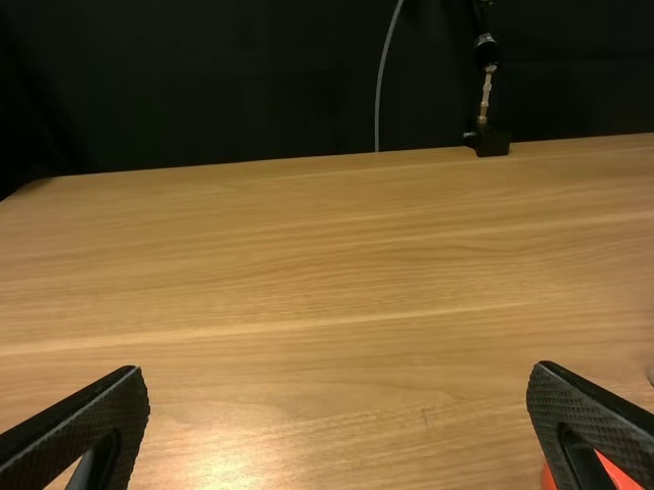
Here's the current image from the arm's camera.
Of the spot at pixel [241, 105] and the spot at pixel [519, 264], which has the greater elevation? It's the spot at pixel [241, 105].
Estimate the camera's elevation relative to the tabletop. The camera is at 22.3cm.
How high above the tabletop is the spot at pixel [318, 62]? It's 11.5cm up.
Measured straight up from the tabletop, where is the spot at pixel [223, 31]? It's 16.6cm up.
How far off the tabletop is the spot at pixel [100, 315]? Its height is 0.0cm.
